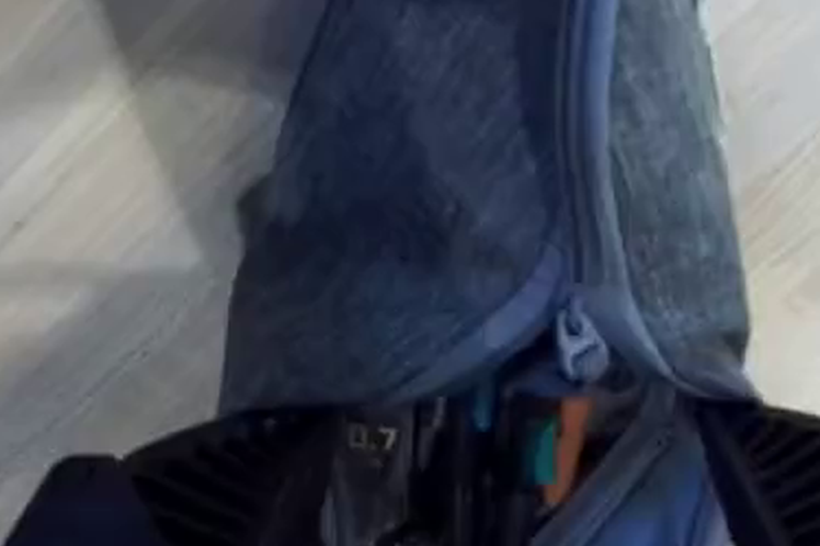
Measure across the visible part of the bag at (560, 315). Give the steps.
Real span ≈ 13.4 cm
Opposite edges: (231, 315), (746, 315)
Span in pixels = 746 - 231 = 515 px
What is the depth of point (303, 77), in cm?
19.9
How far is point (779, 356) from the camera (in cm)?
29.1
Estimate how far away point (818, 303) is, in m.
0.282
